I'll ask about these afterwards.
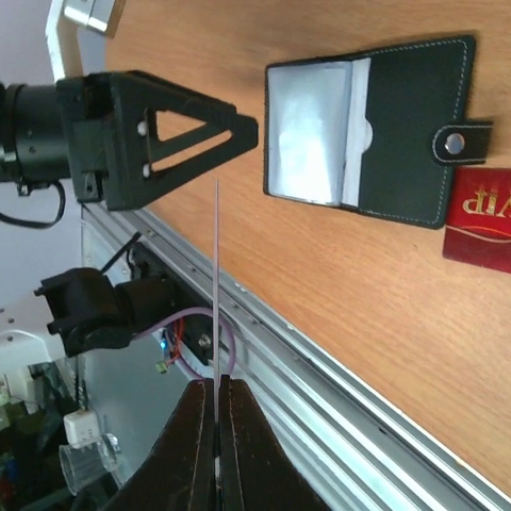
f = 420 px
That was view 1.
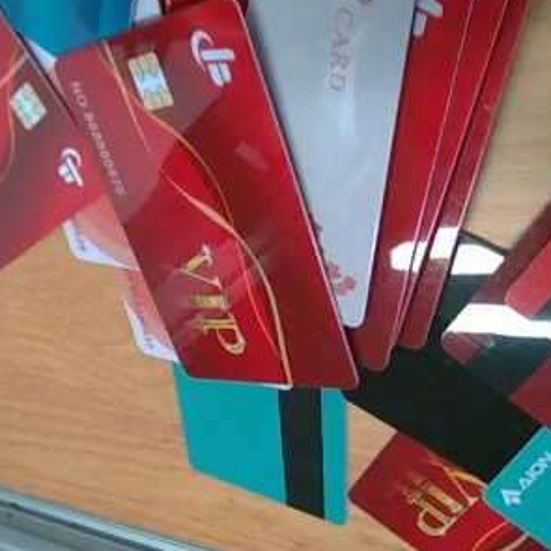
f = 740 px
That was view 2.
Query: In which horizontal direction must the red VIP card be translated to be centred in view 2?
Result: right
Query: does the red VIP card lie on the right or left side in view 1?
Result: right
